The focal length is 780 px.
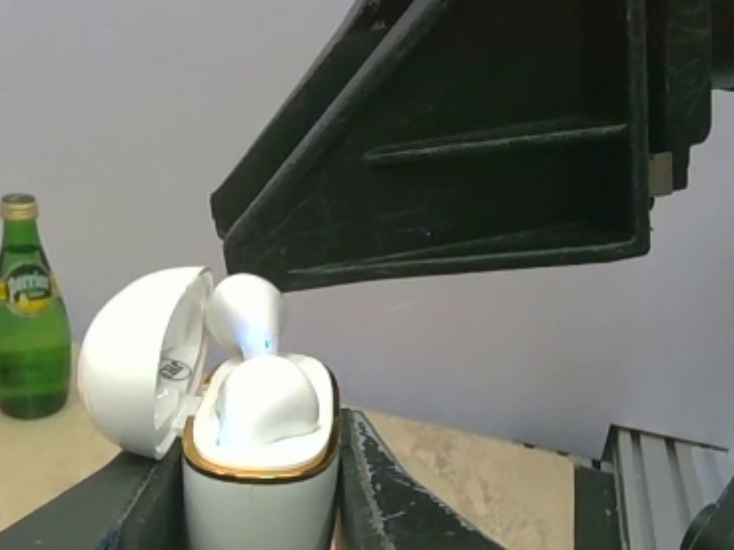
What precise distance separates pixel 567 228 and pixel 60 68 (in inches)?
26.81

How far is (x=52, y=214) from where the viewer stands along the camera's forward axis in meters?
0.782

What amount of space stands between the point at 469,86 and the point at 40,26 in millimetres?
680

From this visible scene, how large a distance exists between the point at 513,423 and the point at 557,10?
2.054 feet

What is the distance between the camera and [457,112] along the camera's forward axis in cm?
15.0

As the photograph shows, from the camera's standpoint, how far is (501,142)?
14.8 centimetres

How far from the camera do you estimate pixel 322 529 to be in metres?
0.105

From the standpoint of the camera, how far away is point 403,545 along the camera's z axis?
82mm

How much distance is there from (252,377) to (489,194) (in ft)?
0.222

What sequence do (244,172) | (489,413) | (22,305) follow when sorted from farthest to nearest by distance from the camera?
1. (489,413)
2. (22,305)
3. (244,172)

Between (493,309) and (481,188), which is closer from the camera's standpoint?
(481,188)

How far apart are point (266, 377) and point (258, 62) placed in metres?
0.605

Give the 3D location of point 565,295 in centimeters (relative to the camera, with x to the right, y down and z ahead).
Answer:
(16.9, 1.9, 68.2)

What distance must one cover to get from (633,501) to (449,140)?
550 mm

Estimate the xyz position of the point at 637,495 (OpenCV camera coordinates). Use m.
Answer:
(0.215, 0.176, 0.629)

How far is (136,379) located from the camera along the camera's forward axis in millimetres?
103

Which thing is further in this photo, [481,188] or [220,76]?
[220,76]

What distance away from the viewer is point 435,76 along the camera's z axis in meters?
0.147

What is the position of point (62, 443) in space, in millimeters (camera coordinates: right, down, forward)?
(-246, 136, 607)

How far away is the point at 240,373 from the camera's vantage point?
0.110 metres

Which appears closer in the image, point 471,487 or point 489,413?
point 471,487

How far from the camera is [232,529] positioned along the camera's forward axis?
100mm

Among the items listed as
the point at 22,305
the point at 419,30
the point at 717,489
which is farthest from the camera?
the point at 717,489
